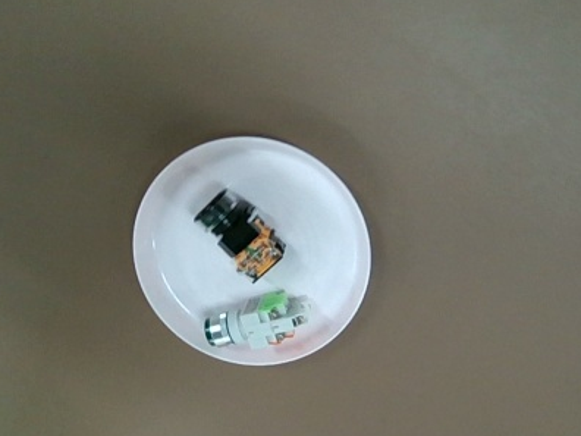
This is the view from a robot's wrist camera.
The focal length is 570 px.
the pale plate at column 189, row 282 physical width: 0.18 m
